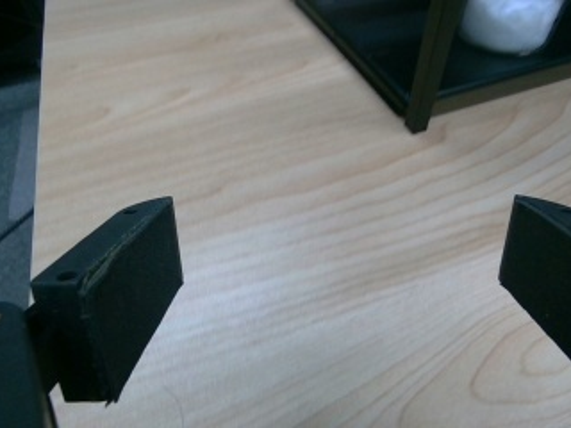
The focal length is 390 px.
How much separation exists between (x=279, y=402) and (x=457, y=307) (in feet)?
0.276

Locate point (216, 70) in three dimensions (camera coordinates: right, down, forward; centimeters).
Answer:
(-4.9, -10.3, 28.2)

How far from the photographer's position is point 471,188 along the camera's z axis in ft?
0.654

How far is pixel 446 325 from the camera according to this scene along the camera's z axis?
0.520ft

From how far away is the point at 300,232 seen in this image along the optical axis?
191mm

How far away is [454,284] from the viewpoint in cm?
16.9

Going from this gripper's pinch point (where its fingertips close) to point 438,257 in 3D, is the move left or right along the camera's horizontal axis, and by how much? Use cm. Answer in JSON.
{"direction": "right", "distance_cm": 5.5}

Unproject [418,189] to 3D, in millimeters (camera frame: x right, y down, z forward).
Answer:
(71, -13, 202)

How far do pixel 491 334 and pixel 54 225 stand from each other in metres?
0.217

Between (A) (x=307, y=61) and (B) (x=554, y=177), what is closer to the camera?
(B) (x=554, y=177)

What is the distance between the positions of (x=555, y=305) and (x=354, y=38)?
25.3 centimetres

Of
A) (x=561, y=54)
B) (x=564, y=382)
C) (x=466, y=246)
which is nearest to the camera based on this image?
(x=564, y=382)

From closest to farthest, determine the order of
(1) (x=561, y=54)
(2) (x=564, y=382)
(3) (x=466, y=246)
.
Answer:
(2) (x=564, y=382)
(3) (x=466, y=246)
(1) (x=561, y=54)

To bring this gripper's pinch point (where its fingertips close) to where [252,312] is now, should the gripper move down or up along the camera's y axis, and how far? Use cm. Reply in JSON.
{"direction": "down", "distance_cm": 4.1}

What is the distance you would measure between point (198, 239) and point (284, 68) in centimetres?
14.8

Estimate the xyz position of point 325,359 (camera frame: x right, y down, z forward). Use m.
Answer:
(0.016, 0.058, 0.154)

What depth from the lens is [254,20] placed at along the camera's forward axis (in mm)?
331

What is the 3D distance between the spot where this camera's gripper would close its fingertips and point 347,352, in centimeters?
7.0

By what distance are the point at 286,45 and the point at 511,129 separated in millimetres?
174

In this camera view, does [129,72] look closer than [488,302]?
No

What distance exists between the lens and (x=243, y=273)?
18.1cm

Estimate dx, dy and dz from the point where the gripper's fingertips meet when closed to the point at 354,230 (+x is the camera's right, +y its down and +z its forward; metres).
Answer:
(0.017, 0.006, 0.079)

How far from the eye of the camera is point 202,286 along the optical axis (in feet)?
0.587

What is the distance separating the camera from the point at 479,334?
0.509 ft

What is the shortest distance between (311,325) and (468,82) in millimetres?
182

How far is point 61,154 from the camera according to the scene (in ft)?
0.788

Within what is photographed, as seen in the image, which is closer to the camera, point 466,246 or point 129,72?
point 466,246
